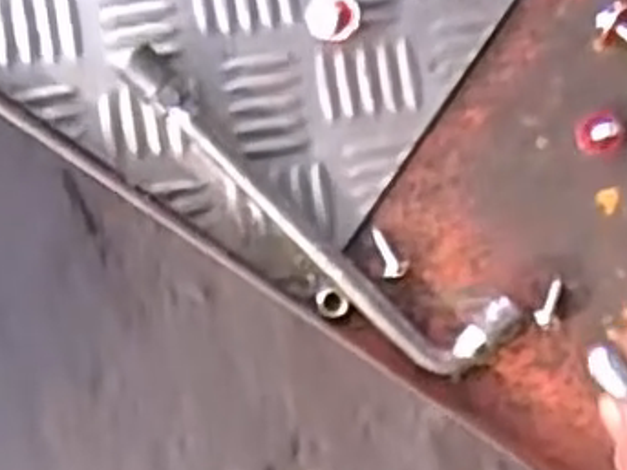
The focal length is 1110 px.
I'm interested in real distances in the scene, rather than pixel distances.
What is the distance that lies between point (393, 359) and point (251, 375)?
43.7cm

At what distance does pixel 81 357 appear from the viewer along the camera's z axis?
0.850m

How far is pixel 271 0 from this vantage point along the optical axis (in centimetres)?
44.1

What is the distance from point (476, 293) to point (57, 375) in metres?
0.486

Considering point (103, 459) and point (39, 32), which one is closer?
point (39, 32)

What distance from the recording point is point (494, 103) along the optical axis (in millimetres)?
450

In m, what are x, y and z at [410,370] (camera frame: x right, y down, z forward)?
(0.039, 0.054, 0.441)

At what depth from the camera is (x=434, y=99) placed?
447 mm

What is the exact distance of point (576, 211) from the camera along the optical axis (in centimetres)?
45.1

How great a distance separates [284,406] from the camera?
2.846 feet

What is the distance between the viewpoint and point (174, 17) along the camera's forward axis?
0.438 m

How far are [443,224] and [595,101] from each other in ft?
0.262

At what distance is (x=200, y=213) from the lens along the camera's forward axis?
0.437 metres

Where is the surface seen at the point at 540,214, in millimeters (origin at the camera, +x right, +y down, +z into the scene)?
(92, -8, 451)

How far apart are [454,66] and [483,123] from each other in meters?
0.026

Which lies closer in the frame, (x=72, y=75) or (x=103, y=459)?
(x=72, y=75)

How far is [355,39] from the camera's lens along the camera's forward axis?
44.3cm

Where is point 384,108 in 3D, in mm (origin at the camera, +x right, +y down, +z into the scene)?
(29, -51, 445)

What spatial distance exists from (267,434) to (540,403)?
1.456 feet

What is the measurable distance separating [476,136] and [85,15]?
16.2cm
